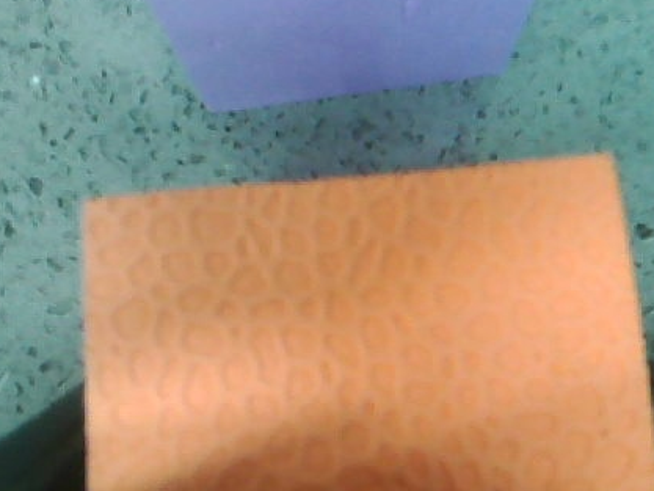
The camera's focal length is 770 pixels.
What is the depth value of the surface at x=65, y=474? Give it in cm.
8.3

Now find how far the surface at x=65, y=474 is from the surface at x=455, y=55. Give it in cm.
9.5

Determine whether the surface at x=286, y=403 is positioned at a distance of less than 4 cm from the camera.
Nope.

